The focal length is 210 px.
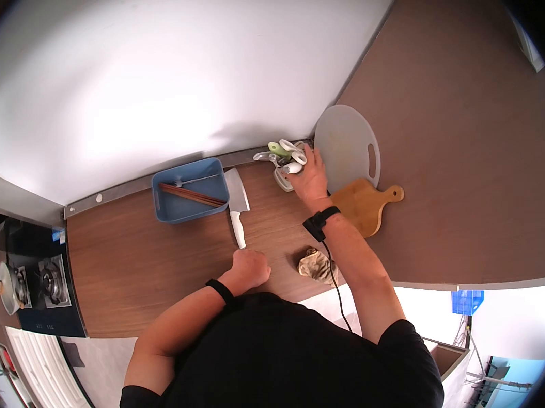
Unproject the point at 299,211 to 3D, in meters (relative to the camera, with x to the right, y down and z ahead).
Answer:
(0.099, 0.026, 0.752)

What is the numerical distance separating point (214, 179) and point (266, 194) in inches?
8.03

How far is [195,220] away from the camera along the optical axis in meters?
0.667

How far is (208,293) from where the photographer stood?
0.368 meters

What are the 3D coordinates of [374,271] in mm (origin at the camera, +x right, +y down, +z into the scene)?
(208, 132, 373)

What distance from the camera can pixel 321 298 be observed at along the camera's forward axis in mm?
1414

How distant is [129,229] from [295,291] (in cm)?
63.2

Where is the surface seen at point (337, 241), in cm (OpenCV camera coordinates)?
(14.5, 8.3, 44.8)

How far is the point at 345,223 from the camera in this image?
0.452 metres

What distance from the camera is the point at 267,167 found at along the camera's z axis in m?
0.778

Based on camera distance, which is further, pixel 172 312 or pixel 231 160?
pixel 231 160

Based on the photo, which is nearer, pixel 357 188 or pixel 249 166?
pixel 357 188

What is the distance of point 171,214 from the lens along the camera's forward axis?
0.645 m

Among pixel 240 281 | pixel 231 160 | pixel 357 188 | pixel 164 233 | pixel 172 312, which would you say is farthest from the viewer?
pixel 231 160

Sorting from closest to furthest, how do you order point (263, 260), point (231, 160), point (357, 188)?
point (263, 260), point (357, 188), point (231, 160)

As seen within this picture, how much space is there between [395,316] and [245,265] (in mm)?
322

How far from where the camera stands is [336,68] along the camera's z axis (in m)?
0.528

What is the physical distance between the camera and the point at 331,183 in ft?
2.458

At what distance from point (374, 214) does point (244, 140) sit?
50.0 cm

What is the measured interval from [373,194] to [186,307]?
52.6cm

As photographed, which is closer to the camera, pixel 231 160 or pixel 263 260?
pixel 263 260

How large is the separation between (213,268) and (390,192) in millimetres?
576

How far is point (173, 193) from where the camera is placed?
660 mm
